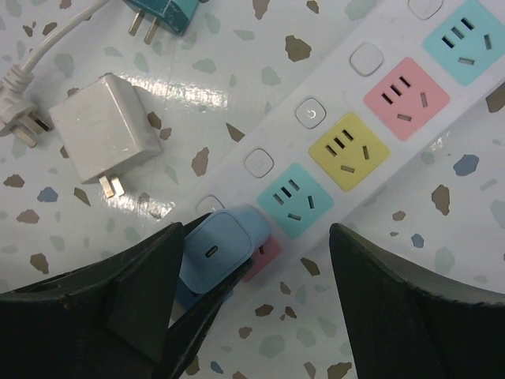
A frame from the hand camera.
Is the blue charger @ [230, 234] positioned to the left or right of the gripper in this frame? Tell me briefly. Confirmed: left.
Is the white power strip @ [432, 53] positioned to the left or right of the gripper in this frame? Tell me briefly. Confirmed: right.
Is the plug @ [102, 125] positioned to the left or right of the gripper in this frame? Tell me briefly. Confirmed: left.
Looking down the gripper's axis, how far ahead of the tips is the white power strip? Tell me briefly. About 83 mm, forward only.
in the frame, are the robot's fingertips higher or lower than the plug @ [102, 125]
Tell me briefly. The robot's fingertips are lower in the frame.
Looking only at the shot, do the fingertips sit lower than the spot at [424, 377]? No.
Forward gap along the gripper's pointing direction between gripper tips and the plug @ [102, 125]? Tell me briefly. Still 81 mm.
